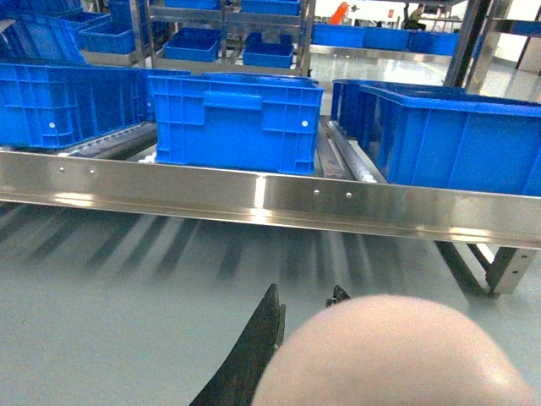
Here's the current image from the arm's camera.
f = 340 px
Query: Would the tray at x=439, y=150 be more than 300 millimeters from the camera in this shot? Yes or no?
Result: Yes
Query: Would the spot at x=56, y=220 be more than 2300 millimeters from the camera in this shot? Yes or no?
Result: No
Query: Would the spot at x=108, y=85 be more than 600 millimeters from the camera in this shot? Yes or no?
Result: Yes
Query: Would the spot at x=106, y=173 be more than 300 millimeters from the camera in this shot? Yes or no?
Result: Yes
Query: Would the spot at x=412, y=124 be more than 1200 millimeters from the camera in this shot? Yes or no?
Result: No
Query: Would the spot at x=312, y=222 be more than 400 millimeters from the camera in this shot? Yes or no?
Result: Yes
